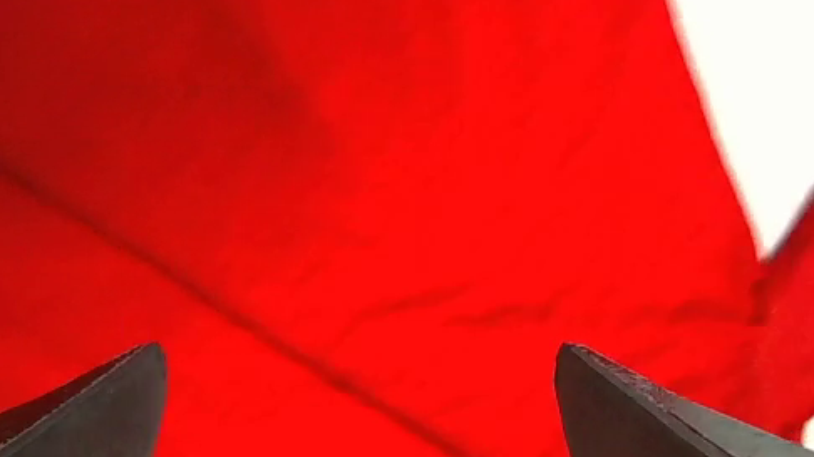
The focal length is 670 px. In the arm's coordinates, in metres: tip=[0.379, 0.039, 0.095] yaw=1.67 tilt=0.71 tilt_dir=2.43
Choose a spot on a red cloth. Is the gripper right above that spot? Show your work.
Red cloth: at (355, 139)
Going straight down, the gripper lands at: (225, 248)
Error right in the picture ~ 0.045 m
Error up in the picture ~ 0.030 m
Picture right, in the arm's axes = (cos(yaw), sin(yaw)) = (cos(1.67), sin(1.67)) = (-0.099, 0.995)
Picture up, in the arm's axes = (-sin(yaw), cos(yaw)) = (-0.995, -0.099)
Move = error right * picture right + error up * picture up = 0.045 * (-0.099, 0.995) + 0.030 * (-0.995, -0.099) = (-0.034, 0.042) m
Target = tip + move = (0.379, 0.039) + (-0.034, 0.042) = (0.345, 0.081) m
Length of the move = sqrt((-0.034)**2 + 0.042**2) = 0.054 m
Lined up (within 0.02 m)? 0.054 >= 0.02, so no
